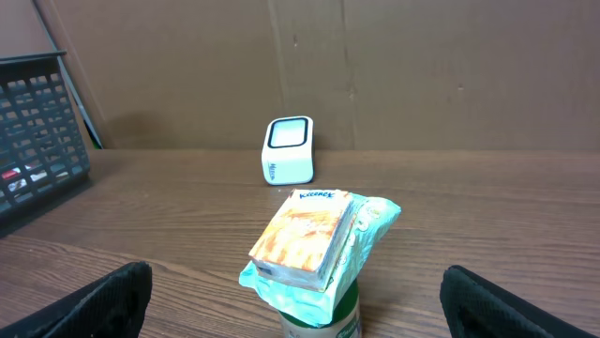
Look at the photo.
Q: Up-down offset from the TCP line to the green-lidded jar near (349, 324), per the wrist camera? Round it.
A: 5 inches down
Q: Project the fingertip-to-green-lidded jar near (349, 324) vector onto the approach axis: how long is it? Round it.
A: 3 inches
Q: Tell me whether the green-lidded jar near (349, 324) is left or right of the end effector.
A: right
